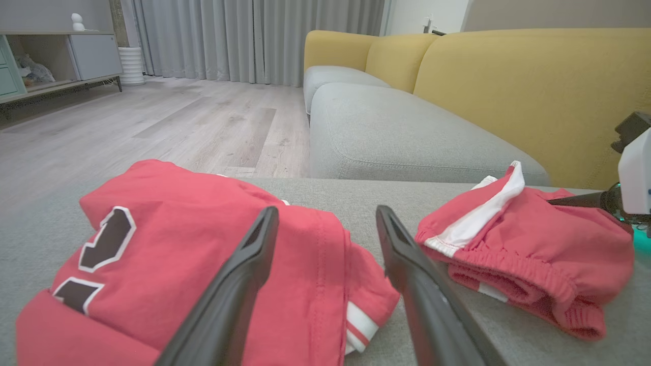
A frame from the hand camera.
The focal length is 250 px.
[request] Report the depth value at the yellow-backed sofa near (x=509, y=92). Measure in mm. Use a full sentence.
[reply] The z-distance from the camera to the yellow-backed sofa near (x=509, y=92) is 794 millimeters.
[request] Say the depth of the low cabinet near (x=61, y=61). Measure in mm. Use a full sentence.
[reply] The low cabinet near (x=61, y=61) has a depth from the camera of 1679 millimeters.
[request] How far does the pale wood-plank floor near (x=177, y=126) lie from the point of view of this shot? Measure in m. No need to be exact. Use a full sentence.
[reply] Seen from the camera, the pale wood-plank floor near (x=177, y=126) lies at a depth of 1.56 meters.
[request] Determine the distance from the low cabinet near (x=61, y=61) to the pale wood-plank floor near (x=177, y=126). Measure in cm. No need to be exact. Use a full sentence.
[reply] The distance from the low cabinet near (x=61, y=61) to the pale wood-plank floor near (x=177, y=126) is 112 centimeters.
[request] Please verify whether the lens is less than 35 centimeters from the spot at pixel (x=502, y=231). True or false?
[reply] True
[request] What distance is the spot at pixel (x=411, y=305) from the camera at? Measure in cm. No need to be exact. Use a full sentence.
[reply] The estimated depth of the spot at pixel (x=411, y=305) from the camera is 7 centimeters.
